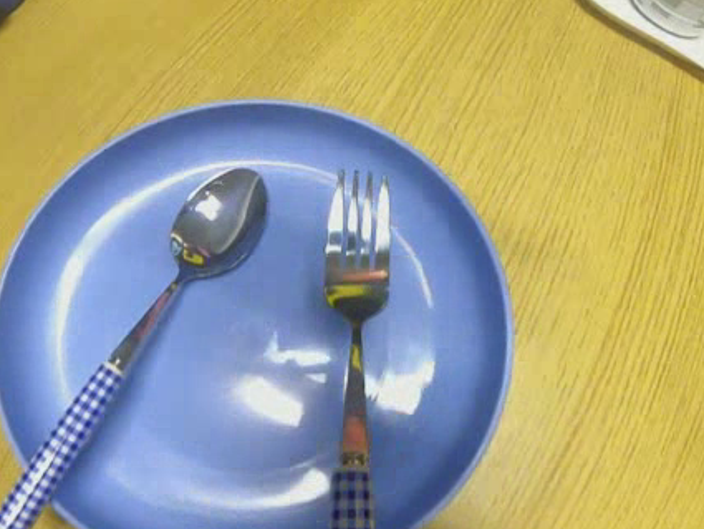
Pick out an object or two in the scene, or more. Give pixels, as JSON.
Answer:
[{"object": "fork", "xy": [355, 388]}]

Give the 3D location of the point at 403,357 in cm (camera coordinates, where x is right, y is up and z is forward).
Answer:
(2.0, -4.1, 20.9)

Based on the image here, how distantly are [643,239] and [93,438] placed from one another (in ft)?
0.885

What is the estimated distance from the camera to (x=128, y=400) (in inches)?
7.72

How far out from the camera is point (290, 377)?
20.5 centimetres

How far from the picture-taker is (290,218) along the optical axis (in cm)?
22.9

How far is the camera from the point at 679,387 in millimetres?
216

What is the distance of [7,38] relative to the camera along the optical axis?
0.924 ft

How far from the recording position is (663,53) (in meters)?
0.303

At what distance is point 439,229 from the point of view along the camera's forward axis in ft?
0.728

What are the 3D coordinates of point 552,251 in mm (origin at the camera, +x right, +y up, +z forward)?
(91, 9, 238)

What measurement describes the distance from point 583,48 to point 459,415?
266 mm

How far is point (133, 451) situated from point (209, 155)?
0.146 meters

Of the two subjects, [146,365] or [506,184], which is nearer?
[146,365]

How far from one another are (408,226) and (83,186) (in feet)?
0.457

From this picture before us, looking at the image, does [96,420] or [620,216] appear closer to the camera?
[96,420]

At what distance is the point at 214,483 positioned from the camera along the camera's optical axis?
0.601ft

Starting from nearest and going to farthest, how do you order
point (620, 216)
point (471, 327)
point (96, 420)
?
point (96, 420) < point (471, 327) < point (620, 216)
